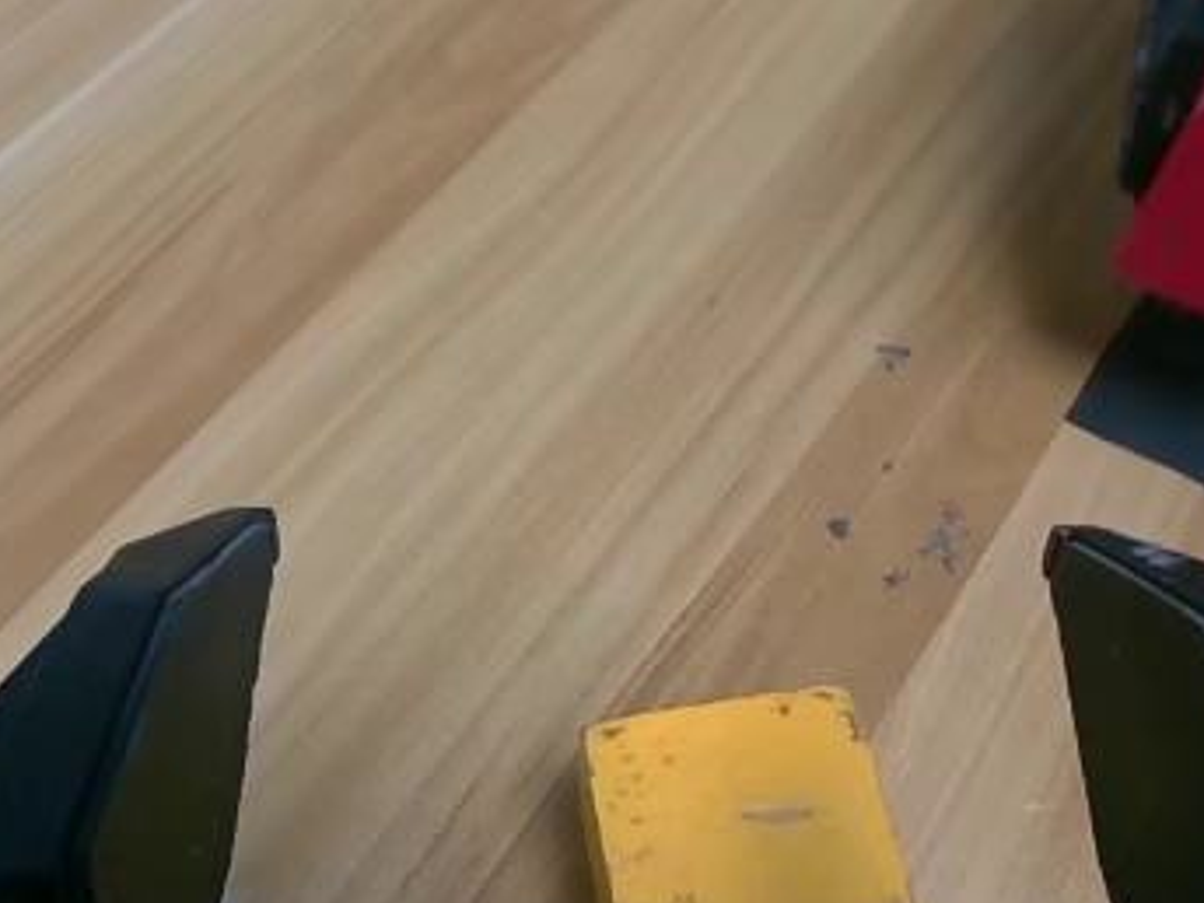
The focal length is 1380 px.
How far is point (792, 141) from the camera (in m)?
0.302
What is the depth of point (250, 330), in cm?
27.5
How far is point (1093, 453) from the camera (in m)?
0.258
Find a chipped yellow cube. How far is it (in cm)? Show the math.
Location: (750, 845)
Endpoints: (599, 891), (895, 838)
Apparent size = √((895 - 599)² + (891 - 838)²) = 301 px
Actual size ≈ 4.0 cm
Depth = focal length × actual size / apparent size = 1380 × 4.0 / 301 = 18.3 cm
